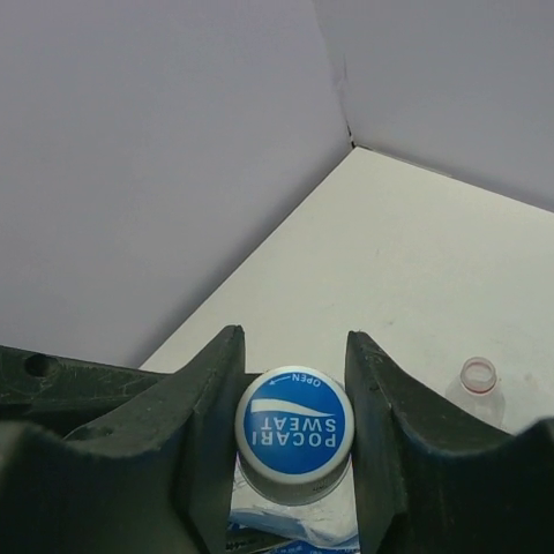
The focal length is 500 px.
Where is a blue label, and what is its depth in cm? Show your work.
Pixel: (292, 416)
Endpoints: (272, 378), (317, 468)
Size in the image = sqrt((317 - 272)**2 + (468 - 378)**2) = 101 px
Actual size ~ 2.4 cm
Depth = focal length * actual size / size in the image = 500 * 2.4 / 101 = 11.9 cm
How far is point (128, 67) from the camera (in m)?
0.601
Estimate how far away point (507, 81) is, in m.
0.638
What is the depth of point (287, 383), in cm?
12.4
